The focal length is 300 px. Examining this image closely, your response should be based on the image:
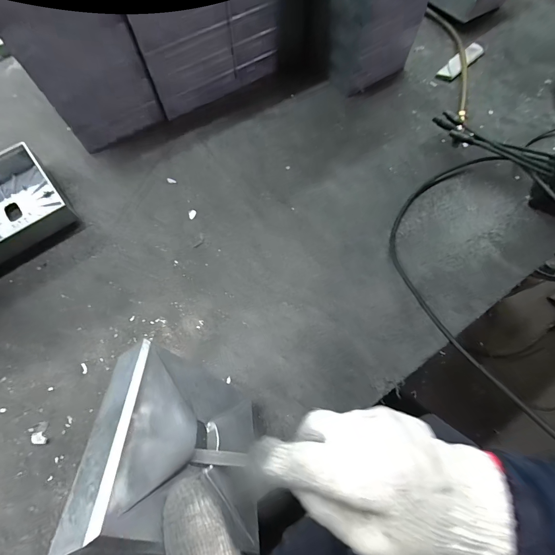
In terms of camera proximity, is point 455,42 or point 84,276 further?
point 455,42

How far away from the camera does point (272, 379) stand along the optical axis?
336 mm

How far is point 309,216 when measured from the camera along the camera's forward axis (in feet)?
1.372

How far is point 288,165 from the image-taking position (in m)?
0.456

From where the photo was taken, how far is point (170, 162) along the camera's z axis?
0.454m

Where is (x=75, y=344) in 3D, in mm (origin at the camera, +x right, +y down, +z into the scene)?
(-237, 78, 354)

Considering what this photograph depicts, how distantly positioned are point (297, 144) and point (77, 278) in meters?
0.367

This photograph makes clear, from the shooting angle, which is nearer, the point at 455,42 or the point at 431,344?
the point at 431,344

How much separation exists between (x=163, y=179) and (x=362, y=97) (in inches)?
14.00

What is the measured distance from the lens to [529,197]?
1.377 ft

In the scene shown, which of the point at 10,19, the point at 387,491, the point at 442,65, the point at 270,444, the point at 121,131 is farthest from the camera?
the point at 442,65

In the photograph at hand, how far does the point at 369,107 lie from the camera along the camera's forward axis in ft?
1.653

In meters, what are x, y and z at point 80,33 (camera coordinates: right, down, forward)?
(-0.228, -0.283, 0.351)

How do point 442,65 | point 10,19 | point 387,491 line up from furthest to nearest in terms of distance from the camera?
1. point 442,65
2. point 10,19
3. point 387,491

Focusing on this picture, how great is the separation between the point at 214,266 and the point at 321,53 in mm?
413

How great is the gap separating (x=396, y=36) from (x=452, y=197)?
265mm

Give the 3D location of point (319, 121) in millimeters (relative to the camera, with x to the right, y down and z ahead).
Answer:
(68, -254, 491)

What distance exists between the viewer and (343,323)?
14.11 inches

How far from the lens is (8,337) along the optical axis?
360mm

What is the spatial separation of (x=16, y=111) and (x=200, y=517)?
2.120 feet

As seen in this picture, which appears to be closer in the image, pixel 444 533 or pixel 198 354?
pixel 444 533

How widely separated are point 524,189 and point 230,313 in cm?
44.6

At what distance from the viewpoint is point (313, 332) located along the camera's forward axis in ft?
1.167
